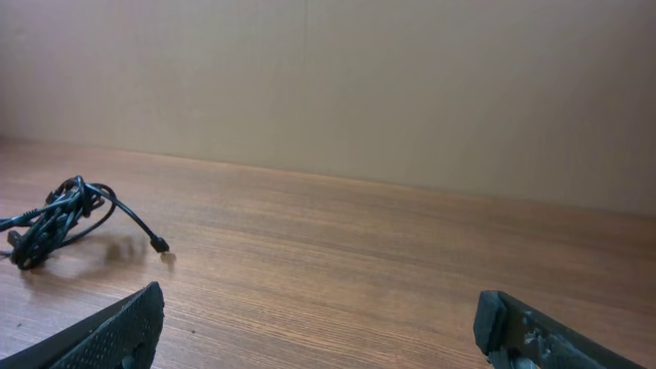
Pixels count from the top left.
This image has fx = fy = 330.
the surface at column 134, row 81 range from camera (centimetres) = 68.7
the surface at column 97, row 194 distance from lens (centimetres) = 39.5
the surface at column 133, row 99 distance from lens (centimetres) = 70.6
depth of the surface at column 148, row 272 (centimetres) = 38.3
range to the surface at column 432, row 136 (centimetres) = 58.4
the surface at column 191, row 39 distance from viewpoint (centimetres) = 62.2
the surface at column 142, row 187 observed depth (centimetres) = 58.6
